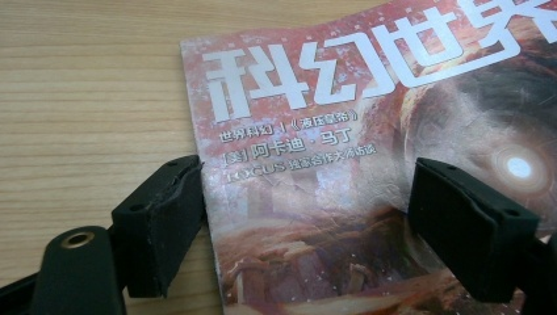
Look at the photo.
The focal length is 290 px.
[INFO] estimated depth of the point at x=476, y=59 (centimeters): 13.8
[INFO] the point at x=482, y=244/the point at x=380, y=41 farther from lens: point at x=380, y=41
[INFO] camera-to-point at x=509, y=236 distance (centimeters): 6.2
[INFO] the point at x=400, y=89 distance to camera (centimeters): 12.8
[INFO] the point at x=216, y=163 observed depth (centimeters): 10.0
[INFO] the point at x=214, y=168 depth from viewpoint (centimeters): 9.9
